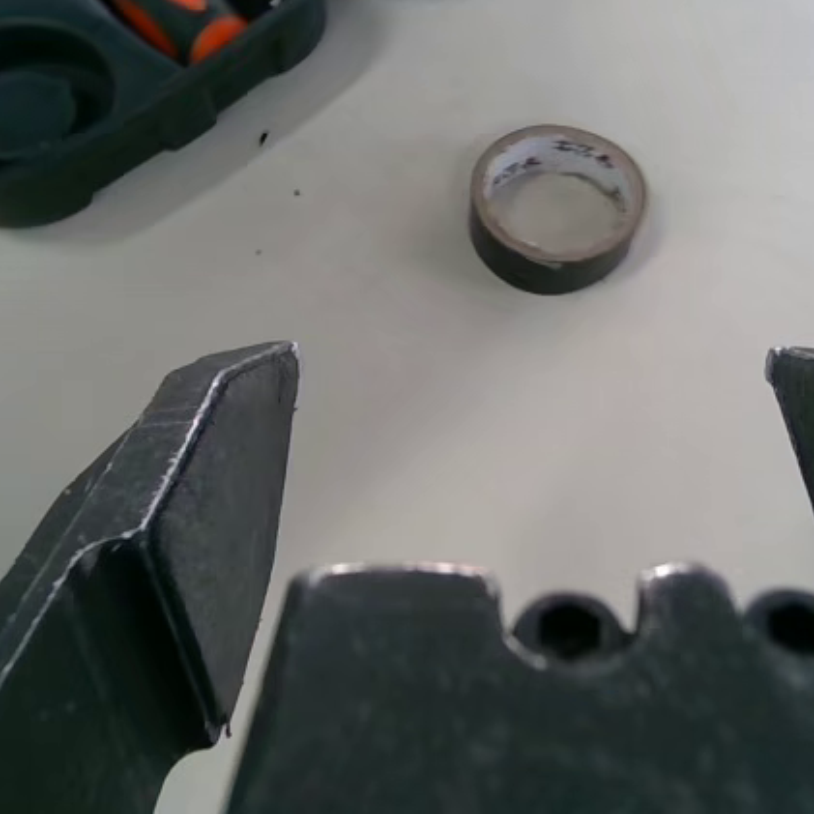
(1) If you cut the picture in two and binned the half with the tape roll, which half, right or left, did you bin?
[a] right
[b] left
Solution: [a]
(2) To move the tape roll farther from the middle of the picture, which way would it have to go, right or left?
[a] left
[b] right
Solution: [b]
